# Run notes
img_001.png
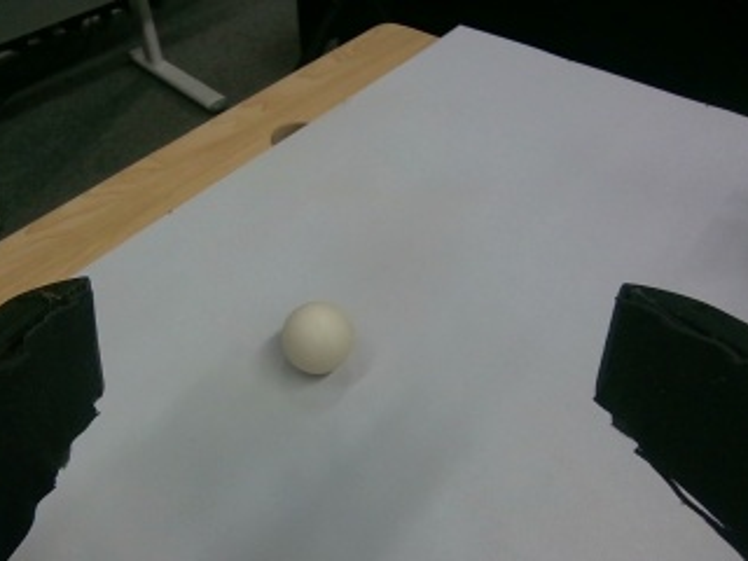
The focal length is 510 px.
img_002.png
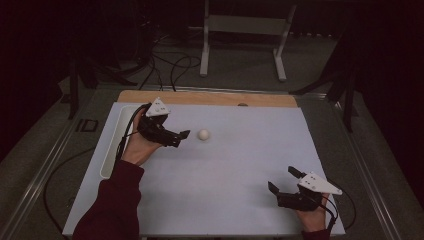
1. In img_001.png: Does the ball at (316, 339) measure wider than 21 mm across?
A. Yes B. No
A
